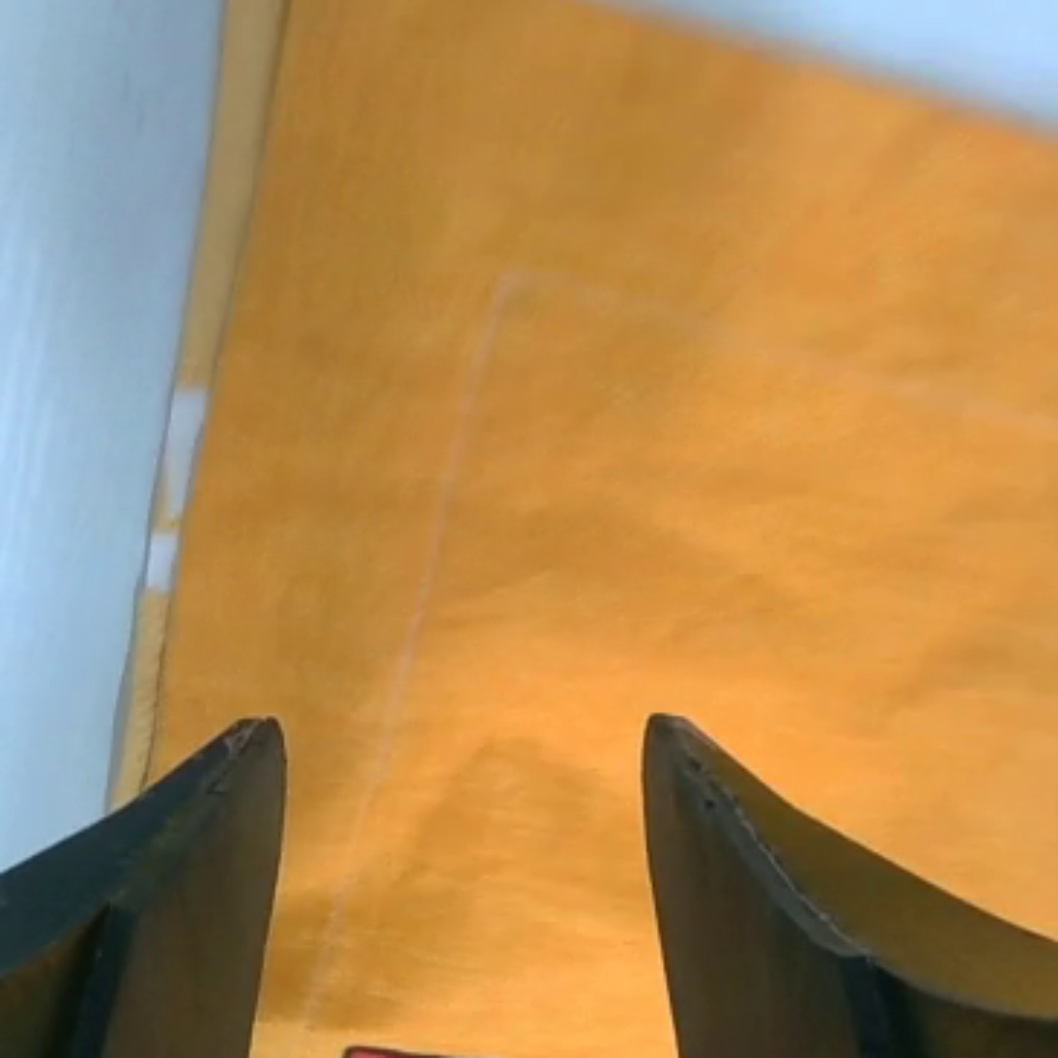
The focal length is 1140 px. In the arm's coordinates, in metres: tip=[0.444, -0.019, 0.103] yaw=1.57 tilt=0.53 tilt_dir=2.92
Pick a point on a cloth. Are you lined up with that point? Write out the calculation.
Cloth: at (815, 410)
Where the gripper would land: (412, 554)
Gap right in the image: about 0.079 m
Gap up in the image: about 0.026 m
Image right, in the arm's axes = (cos(yaw), sin(yaw)) = (cos(1.57), sin(1.57)) = (0.001, 1.000)
Image up, in the arm's axes = (-sin(yaw), cos(yaw)) = (-1.000, 0.001)
Move = gap right * image right + gap up * image up = 0.079 * (0.001, 1.000) + 0.026 * (-1.000, 0.001) = (-0.026, 0.079) m
Target = tip + move = (0.444, -0.019) + (-0.026, 0.079) = (0.418, 0.060) m
Length of the move = sqrt((-0.026)^2 + 0.079^2) = 0.083 m
Lined up (within 0.02 m)? 0.083 >= 0.02, so no
